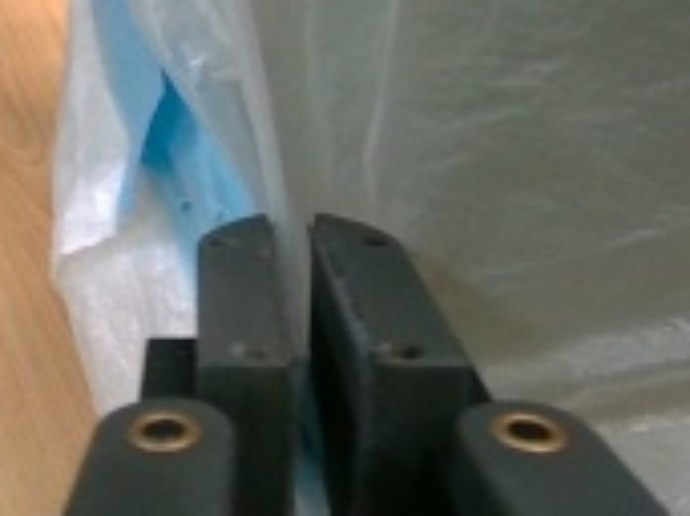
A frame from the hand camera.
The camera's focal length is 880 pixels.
### For this photo, is the spot at column 54, row 453 or the spot at column 175, row 457 closer to the camera?
[1] the spot at column 54, row 453
[2] the spot at column 175, row 457
[2]

### 150 millimeters: is the spot at column 353, row 348 farther than that from the camera?
[1] No
[2] Yes
[1]

### Verify: the spot at column 369, row 461 has smaller depth from the camera than the spot at column 264, row 219.
[1] Yes
[2] No
[1]

### Please tell me the depth of the spot at column 183, row 493 as seen from the camera.
[1] 126 millimeters
[2] 31 millimeters
[3] 62 millimeters
[4] 15 millimeters
[3]

### Give an estimate of the distance between the spot at column 54, row 453 and the spot at column 353, row 348.
[1] 299 millimeters
[2] 181 millimeters
[2]

### What's the range from the camera to the spot at column 203, row 465?
[1] 65 millimeters
[2] 33 millimeters
[1]

### What is the direct line distance between the spot at column 183, row 493 and the spot at column 369, row 461? (Unit: mm)
22 millimeters

